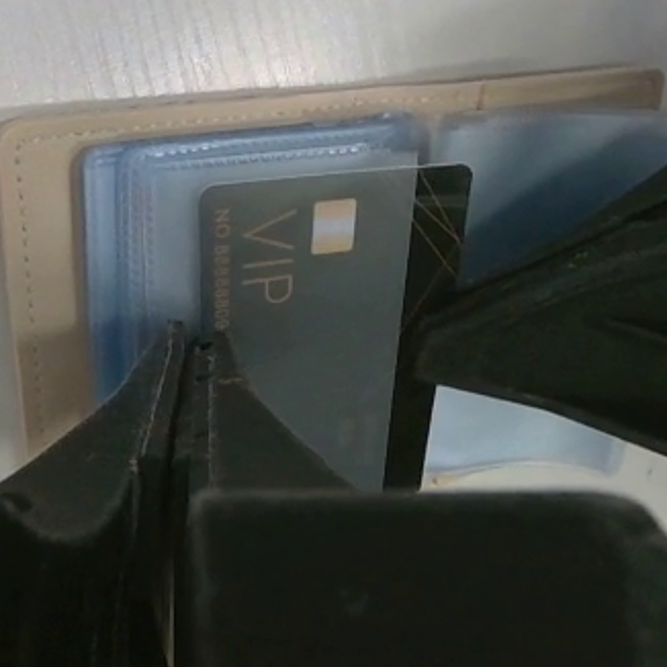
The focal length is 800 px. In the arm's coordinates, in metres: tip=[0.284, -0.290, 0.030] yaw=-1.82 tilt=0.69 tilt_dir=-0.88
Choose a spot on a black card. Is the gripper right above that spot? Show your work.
Black card: pixel (305, 252)
Spot straight below the gripper: (170, 321)
Offset right in the image ≈ 0.023 m
Offset up in the image ≈ 0.014 m
Image right, in the arm's axes = (cos(yaw), sin(yaw)) = (cos(-1.82), sin(-1.82)) = (-0.247, -0.969)
Image up, in the arm's axes = (-sin(yaw), cos(yaw)) = (0.969, -0.247)
Move = offset right * image right + offset up * image up = 0.023 * (-0.247, -0.969) + 0.014 * (0.969, -0.247) = (0.008, -0.026) m
Goal = tip + move = (0.284, -0.290) + (0.008, -0.026) = (0.292, -0.316) m
Distance to move = sqrt(0.008^2 + (-0.026)^2) = 0.027 m
Lined up (within 0.02 m)? 0.027 >= 0.02, so no
